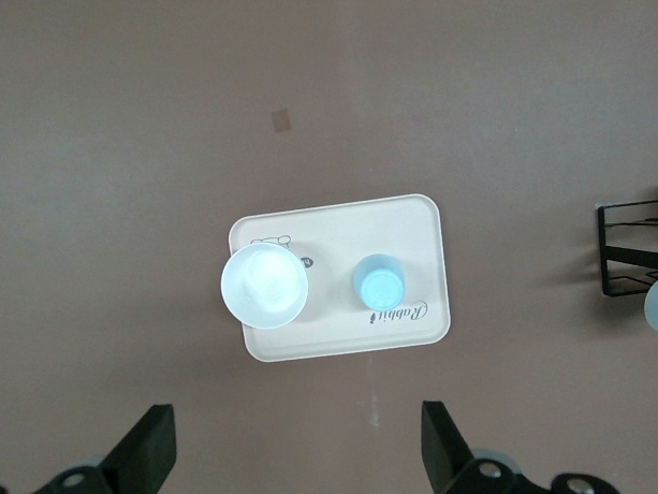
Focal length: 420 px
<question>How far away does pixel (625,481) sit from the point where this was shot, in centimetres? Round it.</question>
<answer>It's 62 centimetres away.</answer>
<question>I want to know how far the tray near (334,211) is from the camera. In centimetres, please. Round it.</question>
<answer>Approximately 60 centimetres.</answer>
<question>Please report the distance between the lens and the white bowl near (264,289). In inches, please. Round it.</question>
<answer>Depth: 24 inches.</answer>
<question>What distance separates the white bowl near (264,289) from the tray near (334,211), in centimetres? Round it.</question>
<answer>Somewhere around 15 centimetres.</answer>
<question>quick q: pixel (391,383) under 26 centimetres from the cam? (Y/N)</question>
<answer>N</answer>
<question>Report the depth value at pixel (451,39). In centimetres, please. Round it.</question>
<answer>The depth is 57 centimetres.</answer>
